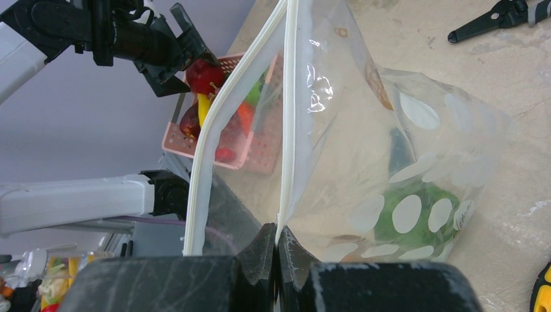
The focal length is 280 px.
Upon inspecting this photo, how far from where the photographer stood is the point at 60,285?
3.080 ft

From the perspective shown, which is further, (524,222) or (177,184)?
(177,184)

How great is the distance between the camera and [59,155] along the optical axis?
62.9cm

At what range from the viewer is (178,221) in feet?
2.043

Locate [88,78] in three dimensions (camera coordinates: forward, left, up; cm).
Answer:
(59.1, 40.8, 17.1)

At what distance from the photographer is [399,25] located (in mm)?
418

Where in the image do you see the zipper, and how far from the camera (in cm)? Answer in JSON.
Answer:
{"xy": [289, 117], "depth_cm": 11.7}

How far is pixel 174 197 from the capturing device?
47.2 cm

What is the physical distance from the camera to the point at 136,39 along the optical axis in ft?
1.287

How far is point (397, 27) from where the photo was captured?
420 millimetres

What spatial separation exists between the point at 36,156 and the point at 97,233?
277 mm

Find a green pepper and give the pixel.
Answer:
(422, 208)

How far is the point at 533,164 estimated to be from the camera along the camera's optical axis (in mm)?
279

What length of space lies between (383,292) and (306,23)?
119 millimetres

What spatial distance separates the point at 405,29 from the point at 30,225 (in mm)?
573

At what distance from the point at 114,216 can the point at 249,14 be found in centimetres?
55.3

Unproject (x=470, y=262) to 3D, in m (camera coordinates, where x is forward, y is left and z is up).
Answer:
(0.292, -0.199, -0.108)

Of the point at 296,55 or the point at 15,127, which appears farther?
the point at 15,127

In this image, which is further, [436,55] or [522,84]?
[436,55]
